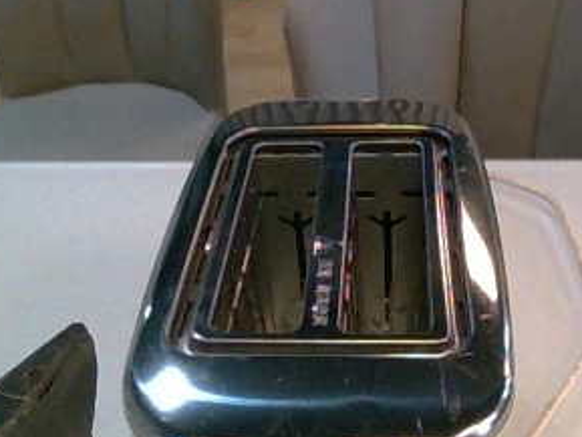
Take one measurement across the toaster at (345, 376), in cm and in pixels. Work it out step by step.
Real size ~ 14.4 cm
Edges: (125, 376), (512, 376)
Size in the image = 512 - 125 = 387 px
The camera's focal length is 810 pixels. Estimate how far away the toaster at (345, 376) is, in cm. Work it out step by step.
Distance = focal length * real size / size in the image = 810 * 14.4 / 387 = 30.1 cm
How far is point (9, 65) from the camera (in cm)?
147.9
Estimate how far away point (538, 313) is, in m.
0.59
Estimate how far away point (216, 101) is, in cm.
147.5
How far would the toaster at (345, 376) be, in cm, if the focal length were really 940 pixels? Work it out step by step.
Distance = focal length * real size / size in the image = 940 * 14.4 / 387 = 35.0 cm
